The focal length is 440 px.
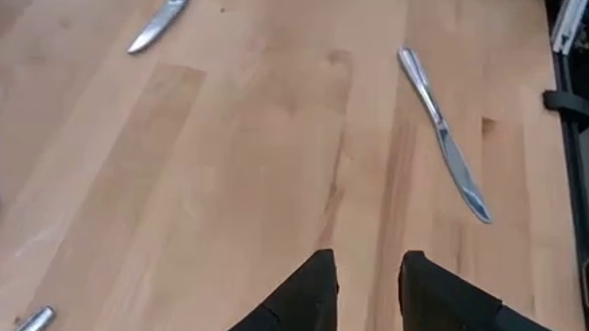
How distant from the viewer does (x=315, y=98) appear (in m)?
0.43

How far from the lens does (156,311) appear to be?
1.014 ft

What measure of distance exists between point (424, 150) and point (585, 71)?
0.42 m

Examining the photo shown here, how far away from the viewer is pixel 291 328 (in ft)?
0.21

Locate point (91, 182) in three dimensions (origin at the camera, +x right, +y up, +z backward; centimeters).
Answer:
(-16.1, -1.5, -35.9)

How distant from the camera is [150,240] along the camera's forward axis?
33.8 cm

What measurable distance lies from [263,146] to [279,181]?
0.04 m

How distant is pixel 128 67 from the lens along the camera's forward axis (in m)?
0.43

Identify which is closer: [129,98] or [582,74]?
[129,98]

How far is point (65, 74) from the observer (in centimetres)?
41.5

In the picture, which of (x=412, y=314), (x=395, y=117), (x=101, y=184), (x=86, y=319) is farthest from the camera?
(x=395, y=117)

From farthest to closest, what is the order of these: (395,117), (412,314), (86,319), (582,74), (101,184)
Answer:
(582,74), (395,117), (101,184), (86,319), (412,314)

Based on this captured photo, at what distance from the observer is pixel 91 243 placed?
1.089ft

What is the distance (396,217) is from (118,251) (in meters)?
0.22

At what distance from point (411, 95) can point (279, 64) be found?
139 millimetres

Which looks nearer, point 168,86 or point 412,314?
point 412,314

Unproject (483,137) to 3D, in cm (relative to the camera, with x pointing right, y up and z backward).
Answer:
(19.2, 2.9, -43.0)

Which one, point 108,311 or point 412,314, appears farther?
point 108,311

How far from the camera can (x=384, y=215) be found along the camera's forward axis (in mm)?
370

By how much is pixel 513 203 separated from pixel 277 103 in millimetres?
242

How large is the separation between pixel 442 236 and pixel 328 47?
0.773ft

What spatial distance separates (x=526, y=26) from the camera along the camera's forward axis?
54.0 centimetres

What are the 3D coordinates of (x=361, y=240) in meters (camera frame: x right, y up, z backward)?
(0.056, -0.063, -0.355)
